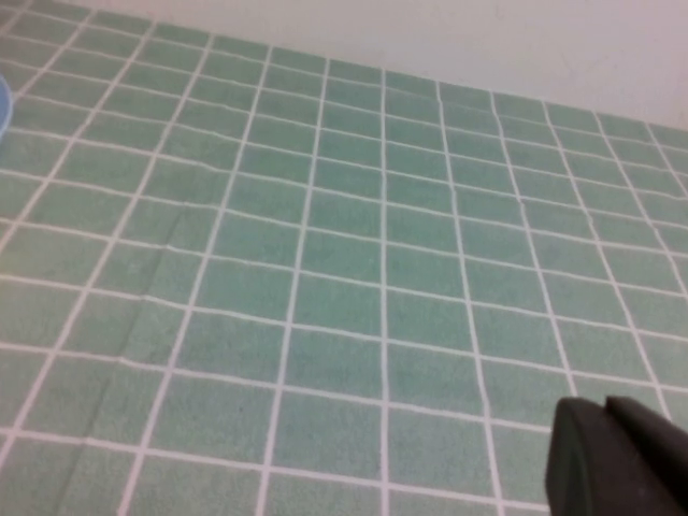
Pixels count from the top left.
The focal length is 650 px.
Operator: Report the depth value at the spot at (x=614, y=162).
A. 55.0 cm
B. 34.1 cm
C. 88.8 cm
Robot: A.
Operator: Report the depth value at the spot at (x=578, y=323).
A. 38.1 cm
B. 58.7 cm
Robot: A.
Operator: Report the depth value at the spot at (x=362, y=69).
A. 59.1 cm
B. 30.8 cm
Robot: A.
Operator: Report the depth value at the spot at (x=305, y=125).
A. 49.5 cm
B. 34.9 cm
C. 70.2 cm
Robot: A.
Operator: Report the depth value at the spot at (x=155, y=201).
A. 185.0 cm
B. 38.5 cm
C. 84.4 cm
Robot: B.
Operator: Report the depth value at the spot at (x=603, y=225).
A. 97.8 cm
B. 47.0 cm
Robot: B.
